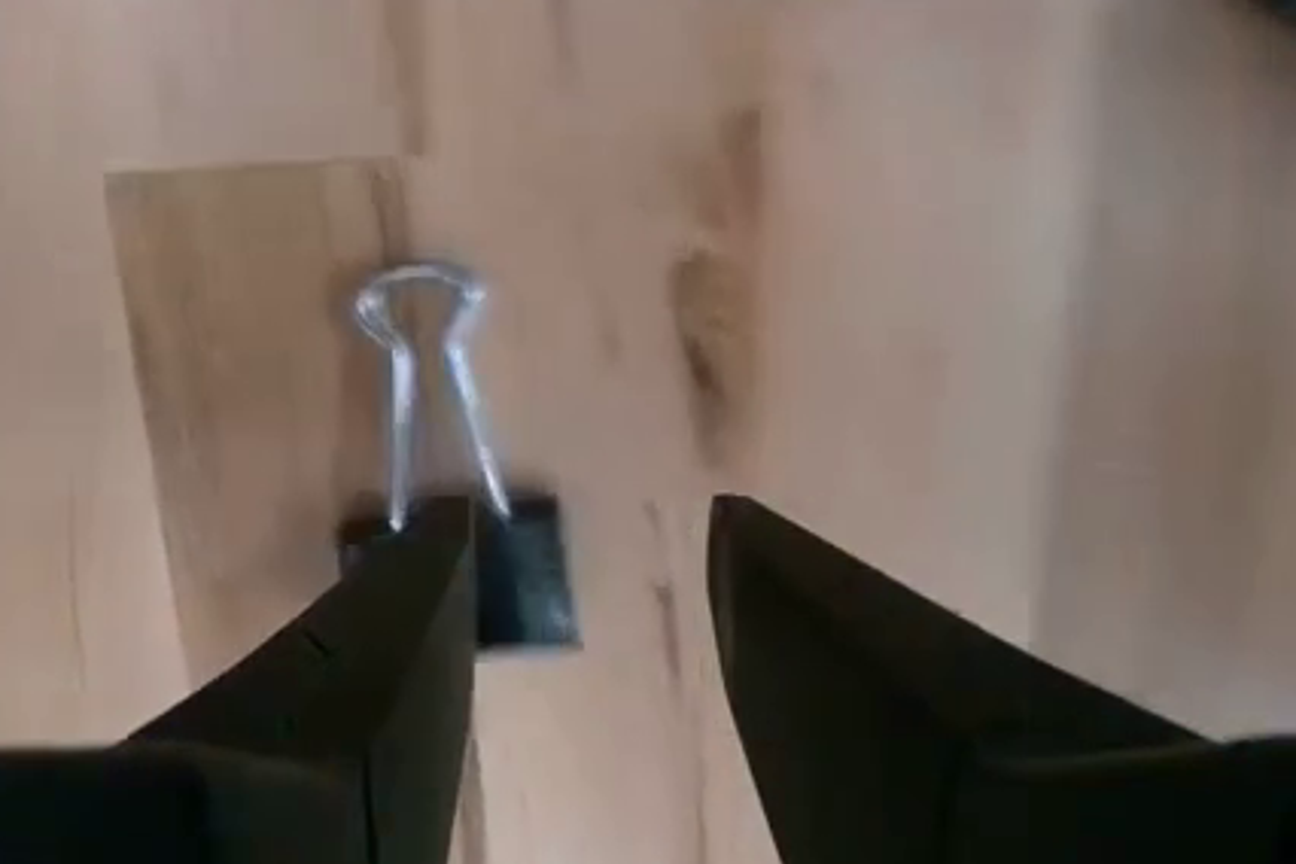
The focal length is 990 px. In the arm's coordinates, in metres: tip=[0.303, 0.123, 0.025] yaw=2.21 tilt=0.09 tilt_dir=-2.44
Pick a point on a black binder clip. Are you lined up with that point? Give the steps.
Black binder clip: at (515, 518)
Where the gripper would land: (588, 437)
Gap right in the picture ≈ -0.010 m
Gap up in the picture ≈ -0.012 m
Picture right, in the arm's axes = (cos(yaw), sin(yaw)) = (cos(2.21), sin(2.21)) = (-0.597, 0.803)
Picture up, in the arm's axes = (-sin(yaw), cos(yaw)) = (-0.803, -0.597)
Move = gap right × picture right + gap up × picture up = -0.010 × (-0.597, 0.803) + (-0.012) × (-0.803, -0.597) = (0.016, -0.001) m
New position = tip + move = (0.303, 0.123) + (0.016, -0.001) = (0.319, 0.122) m
Length of the move = √(0.016² + (-0.001)²) = 0.016 m
Lined up (within 0.02 m)? 0.016 < 0.02, so yes
